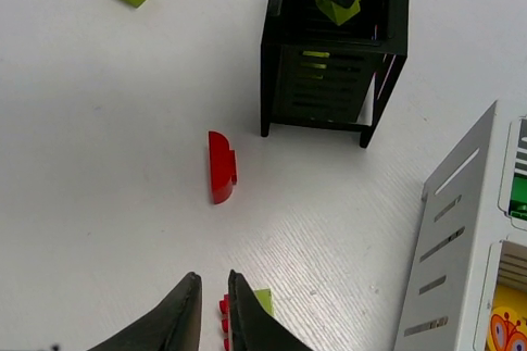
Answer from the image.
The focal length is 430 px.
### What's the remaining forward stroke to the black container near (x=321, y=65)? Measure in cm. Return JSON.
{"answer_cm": 24.1}

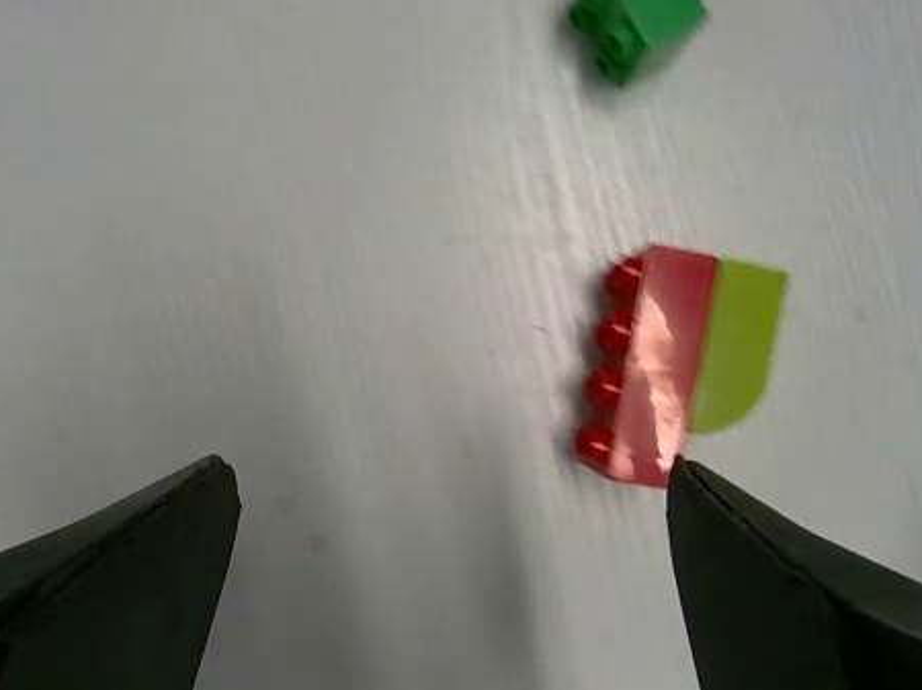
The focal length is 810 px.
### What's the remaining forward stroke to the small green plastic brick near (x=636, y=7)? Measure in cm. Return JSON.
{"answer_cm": 12.9}

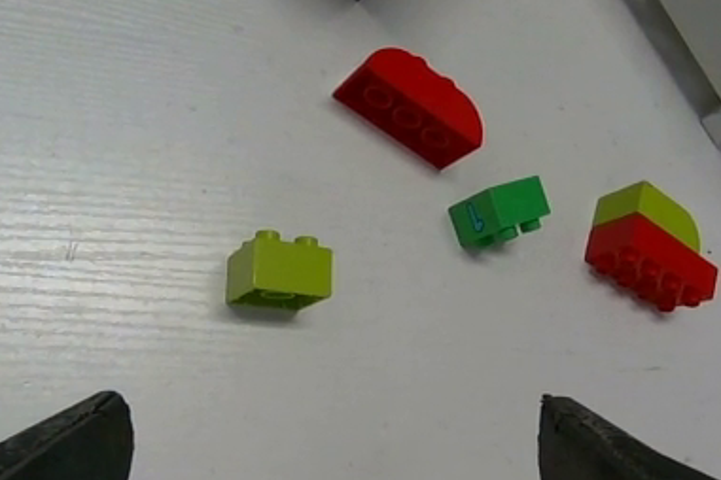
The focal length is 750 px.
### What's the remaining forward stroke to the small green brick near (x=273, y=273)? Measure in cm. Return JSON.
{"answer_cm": 10.7}

